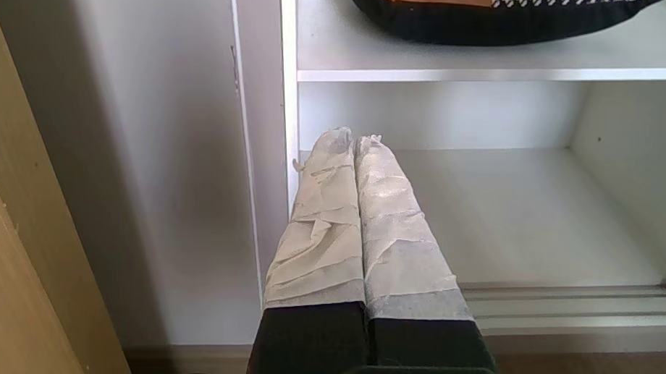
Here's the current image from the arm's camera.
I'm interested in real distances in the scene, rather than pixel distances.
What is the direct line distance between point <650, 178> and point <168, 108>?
95.7 centimetres
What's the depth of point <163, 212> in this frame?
57.9 centimetres
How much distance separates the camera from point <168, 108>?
49.7 centimetres
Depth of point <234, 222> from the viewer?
61.5 centimetres
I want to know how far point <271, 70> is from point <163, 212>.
22.5 centimetres
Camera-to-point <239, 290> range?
69.5 centimetres
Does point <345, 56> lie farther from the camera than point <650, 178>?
no
